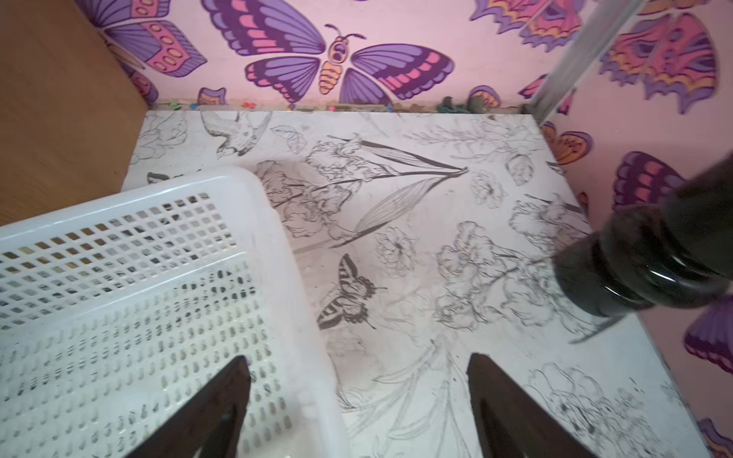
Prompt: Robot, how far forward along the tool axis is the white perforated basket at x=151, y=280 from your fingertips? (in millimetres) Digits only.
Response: 161

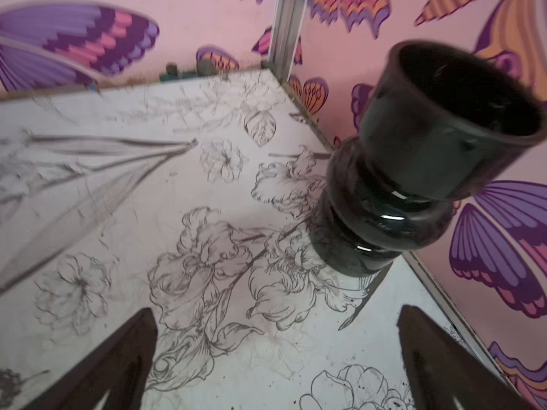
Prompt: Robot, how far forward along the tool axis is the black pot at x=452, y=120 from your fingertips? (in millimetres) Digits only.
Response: 58

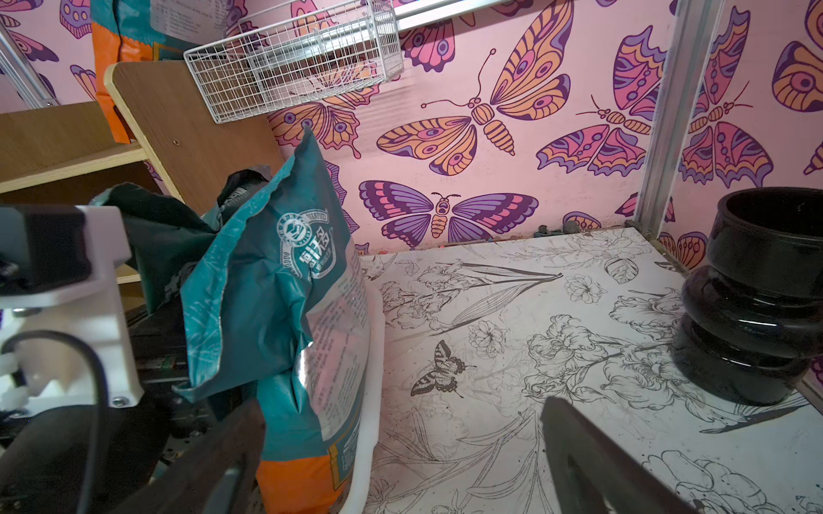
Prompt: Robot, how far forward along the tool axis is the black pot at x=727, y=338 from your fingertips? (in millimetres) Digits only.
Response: 146

